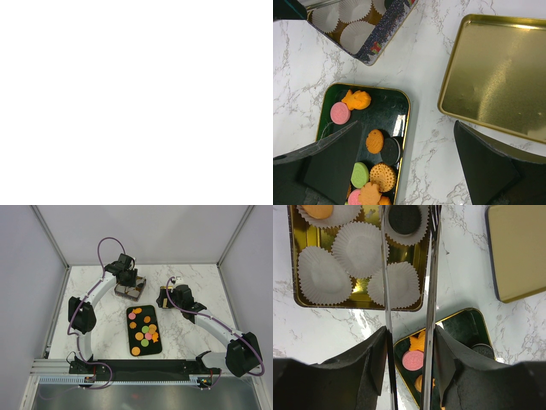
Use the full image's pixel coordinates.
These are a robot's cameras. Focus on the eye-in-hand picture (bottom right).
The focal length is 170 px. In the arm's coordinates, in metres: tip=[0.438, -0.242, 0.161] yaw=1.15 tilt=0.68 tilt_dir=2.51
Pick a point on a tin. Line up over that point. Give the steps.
Tin: pixel (292, 256)
Where the gripper would land: (399, 305)
Error right in the picture ~ -0.130 m
Error up in the picture ~ 0.069 m
Picture right, in the arm's axes = (cos(yaw), sin(yaw)) = (cos(1.15), sin(1.15)) = (0.408, 0.913)
Picture up, in the arm's axes = (-sin(yaw), cos(yaw)) = (-0.913, 0.408)
Move = error right * picture right + error up * picture up = -0.130 * (0.408, 0.913) + 0.069 * (-0.913, 0.408) = (-0.116, -0.091) m
New position = tip + move = (0.438, -0.242) + (-0.116, -0.091) = (0.322, -0.333) m
Length of the move = sqrt((-0.116)**2 + (-0.091)**2) = 0.147 m
Lined up already (within 0.02 m)? 0.147 >= 0.02, so no
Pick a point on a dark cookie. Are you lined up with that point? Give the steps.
Dark cookie: pixel (404, 219)
Where the gripper would land: (399, 305)
Error right in the picture ~ 0.010 m
Error up in the picture ~ 0.122 m
Picture right, in the arm's axes = (cos(yaw), sin(yaw)) = (cos(1.15), sin(1.15)) = (0.408, 0.913)
Picture up, in the arm's axes = (-sin(yaw), cos(yaw)) = (-0.913, 0.408)
Move = error right * picture right + error up * picture up = 0.010 * (0.408, 0.913) + 0.122 * (-0.913, 0.408) = (-0.107, 0.059) m
New position = tip + move = (0.438, -0.242) + (-0.107, 0.059) = (0.331, -0.183) m
Length of the move = sqrt((-0.107)**2 + 0.059**2) = 0.122 m
Lined up (within 0.02 m)? 0.122 >= 0.02, so no
